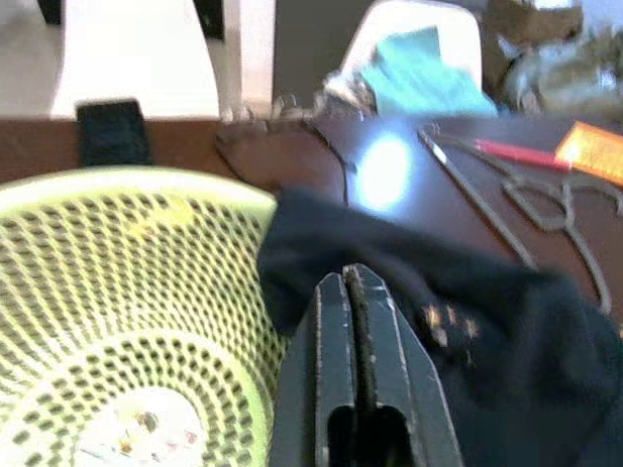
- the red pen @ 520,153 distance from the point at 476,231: 194 mm.
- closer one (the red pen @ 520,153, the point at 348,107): The red pen @ 520,153.
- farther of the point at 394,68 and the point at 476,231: The point at 394,68.
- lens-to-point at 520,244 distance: 402 mm.
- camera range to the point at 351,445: 65 mm.
